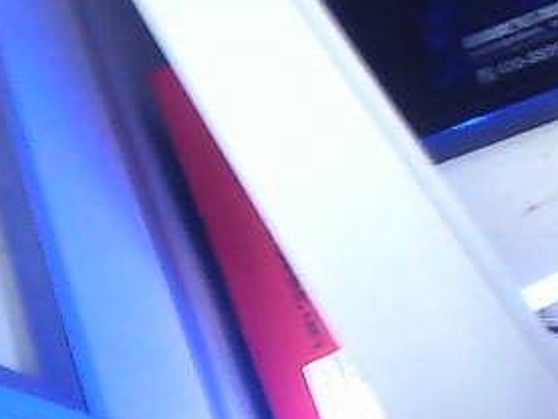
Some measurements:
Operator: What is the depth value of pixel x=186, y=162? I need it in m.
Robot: 0.718 m.
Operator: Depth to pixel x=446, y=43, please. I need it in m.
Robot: 0.440 m.
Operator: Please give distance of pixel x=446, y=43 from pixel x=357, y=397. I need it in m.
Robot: 0.264 m.
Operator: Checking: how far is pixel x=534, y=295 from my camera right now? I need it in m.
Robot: 0.457 m.
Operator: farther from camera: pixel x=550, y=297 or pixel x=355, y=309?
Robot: Pixel x=550, y=297.
